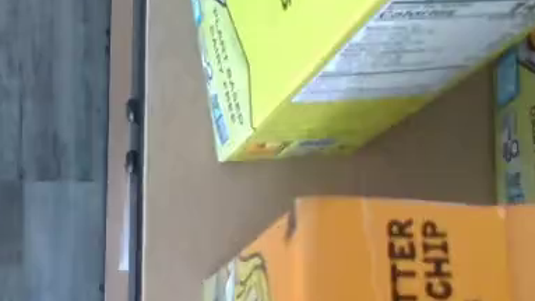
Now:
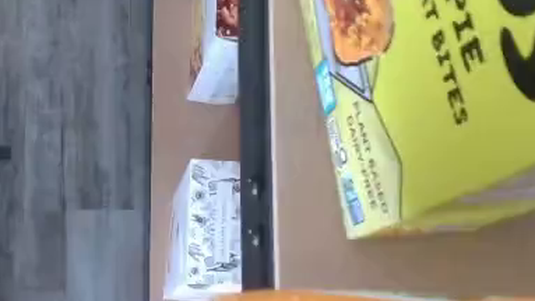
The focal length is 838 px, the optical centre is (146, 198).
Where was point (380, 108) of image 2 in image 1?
[231, 9]
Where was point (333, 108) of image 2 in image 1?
[200, 21]
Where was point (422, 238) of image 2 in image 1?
[298, 162]
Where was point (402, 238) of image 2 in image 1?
[278, 162]
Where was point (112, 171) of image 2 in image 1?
[71, 142]
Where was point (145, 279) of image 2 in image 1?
[104, 252]
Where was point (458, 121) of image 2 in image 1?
[285, 5]
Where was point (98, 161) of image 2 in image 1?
[57, 132]
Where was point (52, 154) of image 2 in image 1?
[10, 125]
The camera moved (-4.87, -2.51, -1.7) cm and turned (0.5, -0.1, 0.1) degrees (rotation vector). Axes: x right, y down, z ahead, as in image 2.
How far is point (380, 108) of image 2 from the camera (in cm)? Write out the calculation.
Match in image 1: (231, 9)
Lens distortion: small
With the camera's turn undone = (231, 9) rotated by (-0.5, 0.1, -0.1) degrees = (232, 16)
Parallax in x = 232 - 380 = -148 px
Pixels from centre = 232 - 146 = 86 px
Depth = (focal length × move right - pixels from centre × move ahead) / parallax = (838 × (-4.87) - 86 × (-1.7)) / (-148) = (-4081.06 - (-146.2)) / (-148) = -3934.86 / (-148) = 26.6 cm
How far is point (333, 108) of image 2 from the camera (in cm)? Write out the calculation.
Match in image 1: (200, 21)
Lens distortion: small
With the camera's turn undone = (200, 21) rotated by (-0.5, 0.1, -0.1) degrees = (201, 29)
Parallax in x = 201 - 333 = -132 px
Pixels from centre = 201 - 146 = 55 px
Depth = (focal length × move right - pixels from centre × move ahead) / parallax = (838 × (-4.87) - 55 × (-1.7)) / (-132) = (-4081.06 - (-93.5)) / (-132) = -3987.56 / (-132) = 30.2 cm
